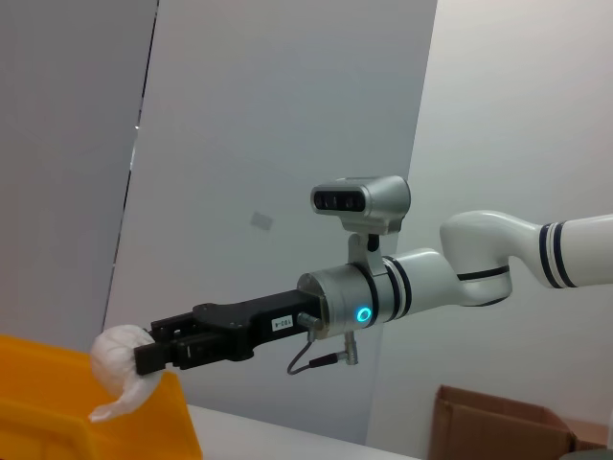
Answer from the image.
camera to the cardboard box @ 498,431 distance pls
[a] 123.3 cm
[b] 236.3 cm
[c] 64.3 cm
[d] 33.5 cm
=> b
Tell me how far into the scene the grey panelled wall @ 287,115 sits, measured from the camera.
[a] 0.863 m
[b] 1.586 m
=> a
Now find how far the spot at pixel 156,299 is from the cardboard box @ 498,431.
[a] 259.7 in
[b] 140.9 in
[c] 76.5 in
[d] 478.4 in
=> c
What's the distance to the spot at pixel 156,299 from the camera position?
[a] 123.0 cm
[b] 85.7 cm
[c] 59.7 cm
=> b
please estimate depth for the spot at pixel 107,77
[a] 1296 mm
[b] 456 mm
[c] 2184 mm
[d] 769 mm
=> d
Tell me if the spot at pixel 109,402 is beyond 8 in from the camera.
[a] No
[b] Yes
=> b
